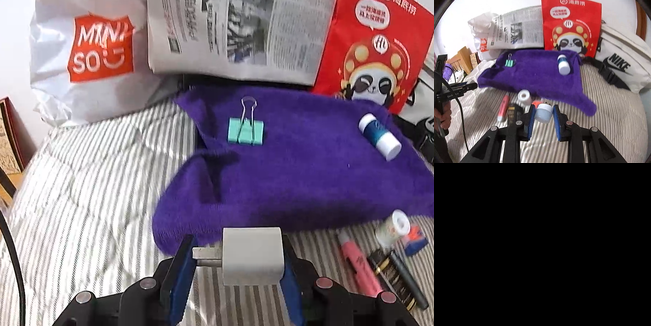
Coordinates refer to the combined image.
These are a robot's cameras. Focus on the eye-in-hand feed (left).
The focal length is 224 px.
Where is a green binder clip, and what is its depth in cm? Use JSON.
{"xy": [246, 130], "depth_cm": 25.7}
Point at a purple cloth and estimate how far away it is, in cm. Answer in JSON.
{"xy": [293, 172], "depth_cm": 24.0}
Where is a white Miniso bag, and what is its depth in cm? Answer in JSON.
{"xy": [91, 38], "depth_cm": 16.9}
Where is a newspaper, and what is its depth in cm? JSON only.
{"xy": [235, 16], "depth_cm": 23.0}
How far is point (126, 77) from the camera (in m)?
0.223
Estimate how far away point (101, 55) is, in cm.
18.4
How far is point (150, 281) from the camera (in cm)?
7.6
